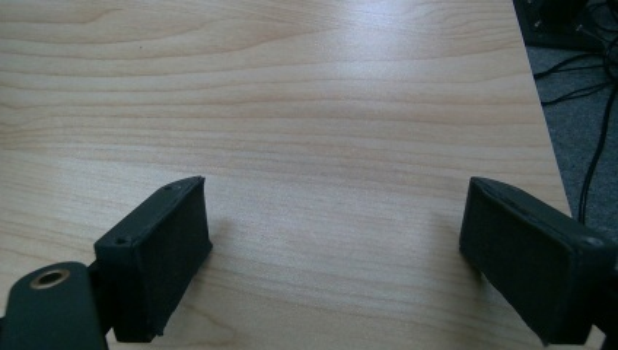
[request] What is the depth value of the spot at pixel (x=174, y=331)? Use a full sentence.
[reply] Along the camera's viewing axis, the spot at pixel (x=174, y=331) is 9.2 cm out.
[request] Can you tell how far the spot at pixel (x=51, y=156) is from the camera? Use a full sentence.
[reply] The camera sees the spot at pixel (x=51, y=156) at a depth of 11.9 cm.
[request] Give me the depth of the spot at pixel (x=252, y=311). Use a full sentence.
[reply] The z-distance from the camera to the spot at pixel (x=252, y=311) is 9.5 cm.
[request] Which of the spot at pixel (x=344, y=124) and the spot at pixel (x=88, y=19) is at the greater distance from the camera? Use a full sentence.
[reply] Between the spot at pixel (x=344, y=124) and the spot at pixel (x=88, y=19), the one lying at greater depth is the spot at pixel (x=88, y=19).
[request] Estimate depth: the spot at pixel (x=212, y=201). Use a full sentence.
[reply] From where the picture was taken, the spot at pixel (x=212, y=201) is about 11.2 cm away.
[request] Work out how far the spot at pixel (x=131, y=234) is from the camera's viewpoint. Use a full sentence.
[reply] From the lens, the spot at pixel (x=131, y=234) is about 6.3 cm away.
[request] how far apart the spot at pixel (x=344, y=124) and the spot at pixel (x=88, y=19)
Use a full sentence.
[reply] Taking depth into account, the spot at pixel (x=344, y=124) and the spot at pixel (x=88, y=19) are 14.0 cm apart.
